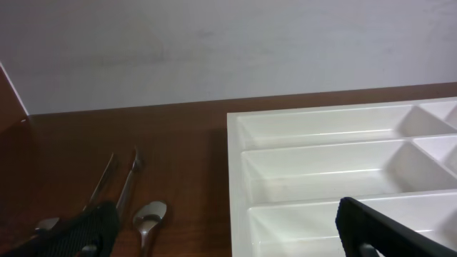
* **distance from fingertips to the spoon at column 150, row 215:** 248 millimetres.
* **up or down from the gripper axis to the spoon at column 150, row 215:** Down.
